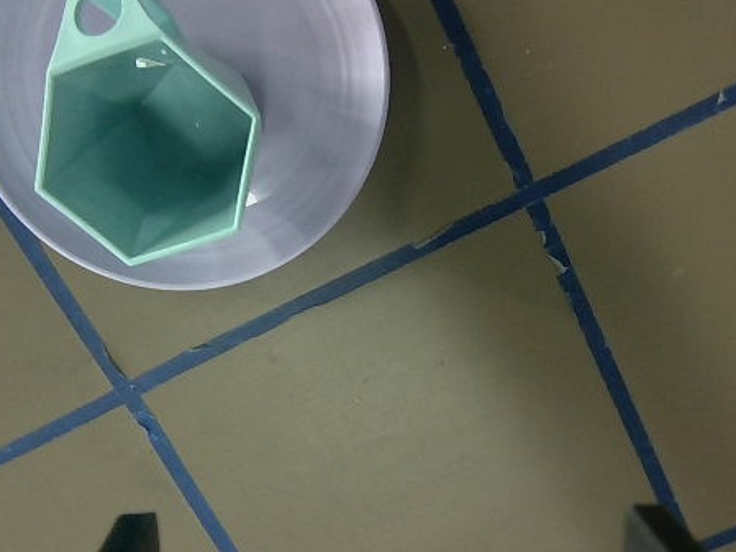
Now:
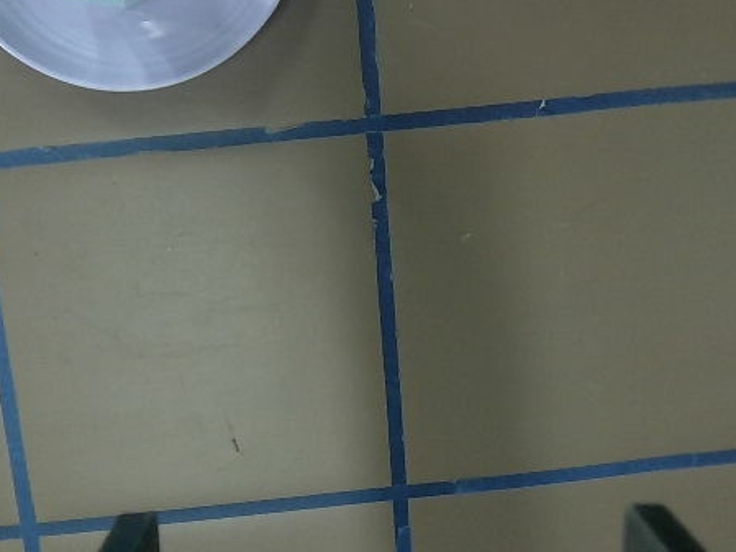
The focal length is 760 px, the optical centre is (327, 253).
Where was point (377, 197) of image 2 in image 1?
[562, 269]
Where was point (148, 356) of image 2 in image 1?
[375, 508]
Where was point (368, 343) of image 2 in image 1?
[603, 419]
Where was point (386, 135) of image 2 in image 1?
[548, 200]
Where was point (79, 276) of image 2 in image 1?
[277, 457]
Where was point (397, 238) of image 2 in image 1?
[598, 302]
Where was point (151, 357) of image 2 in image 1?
[379, 508]
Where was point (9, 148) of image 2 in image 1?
[160, 362]
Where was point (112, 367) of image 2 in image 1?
[344, 530]
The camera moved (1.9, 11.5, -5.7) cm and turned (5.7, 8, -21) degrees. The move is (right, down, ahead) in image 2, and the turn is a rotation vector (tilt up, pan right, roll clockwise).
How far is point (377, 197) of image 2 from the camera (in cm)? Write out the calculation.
Same point in image 1: (562, 269)
Lens distortion: small
Corrected for the turn = (562, 269) rotated by (-5.7, -8, 21) degrees = (420, 405)
Parallax in y = 405 − 197 = 208 px
Pixels from centre = 405 − 253 = 152 px
Depth = (focal length × move down − pixels from centre × move ahead) / parallax = (760 × 11.5 − 152 × (-5.7)) / 208 = (8740 − (-866.4)) / 208 = 9606.4 / 208 = 46.2 cm
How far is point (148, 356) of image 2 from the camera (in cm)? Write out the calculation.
Same point in image 1: (375, 508)
Lens distortion: small
Corrected for the turn = (375, 508) rotated by (-5.7, -8, 21) degrees = (157, 577)
Parallax in y = 577 − 356 = 221 px
Pixels from centre = 577 − 253 = 324 px
Depth = (focal length × move down − pixels from centre × move ahead) / parallax = (760 × 11.5 − 324 × (-5.7)) / 221 = (8740 − (-1846.8)) / 221 = 10586.8 / 221 = 47.9 cm
